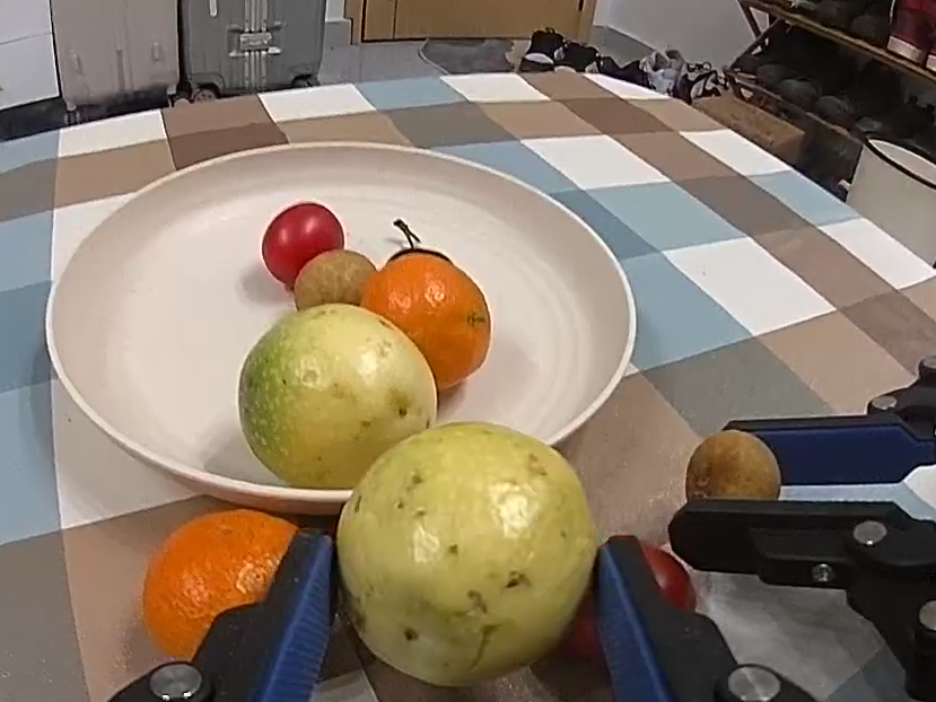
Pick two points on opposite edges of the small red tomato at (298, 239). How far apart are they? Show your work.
True size ≈ 3.0 cm
Opposite edges: (265, 265), (332, 213)
Size in pixels = √((332 - 265)² + (265 - 213)²) = 85 px
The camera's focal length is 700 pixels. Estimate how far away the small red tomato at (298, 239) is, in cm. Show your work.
Distance from the camera = focal length × true size / size in pixels = 700 × 3.0 / 85 = 24.7 cm
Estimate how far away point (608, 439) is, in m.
0.216
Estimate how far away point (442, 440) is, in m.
0.117
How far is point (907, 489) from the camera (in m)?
0.212
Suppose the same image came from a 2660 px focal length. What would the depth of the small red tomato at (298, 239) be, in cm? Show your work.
Distance from the camera = focal length × true size / size in pixels = 2660 × 3.0 / 85 = 93.9 cm
